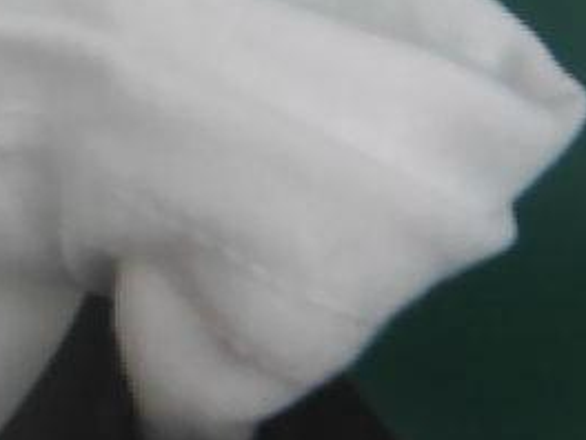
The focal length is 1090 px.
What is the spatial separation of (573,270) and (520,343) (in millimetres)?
12

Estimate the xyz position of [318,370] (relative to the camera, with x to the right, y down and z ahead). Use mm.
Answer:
(2, 13, 100)

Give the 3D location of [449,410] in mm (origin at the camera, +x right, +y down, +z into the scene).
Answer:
(20, 24, 149)

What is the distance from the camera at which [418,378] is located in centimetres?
14.9

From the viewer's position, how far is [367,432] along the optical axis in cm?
9.3

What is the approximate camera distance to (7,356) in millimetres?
126

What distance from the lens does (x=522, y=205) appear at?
0.462ft

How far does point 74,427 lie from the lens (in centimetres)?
8.9

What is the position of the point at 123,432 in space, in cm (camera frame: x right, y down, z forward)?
(-1.4, 1.7, 9.1)

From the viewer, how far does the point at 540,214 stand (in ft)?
0.461

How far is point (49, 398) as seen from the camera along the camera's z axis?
0.309 feet

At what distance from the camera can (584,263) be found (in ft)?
0.464

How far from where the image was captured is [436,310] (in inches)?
5.75
